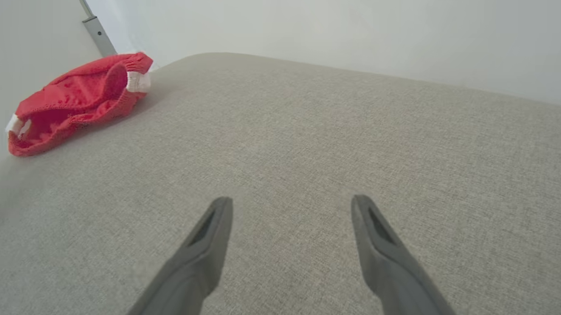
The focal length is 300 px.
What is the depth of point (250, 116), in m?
0.310
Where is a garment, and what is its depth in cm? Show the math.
Location: (76, 99)
Edge pixels: (7, 133), (149, 71)
Apparent size = √((149 - 7)² + (133 - 71)²) = 155 px
Physical size ≈ 19.1 cm
Distance = focal length × physical size / apparent size = 300 × 19.1 / 155 = 37.0 cm
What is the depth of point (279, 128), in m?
0.285
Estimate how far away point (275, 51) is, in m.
0.629
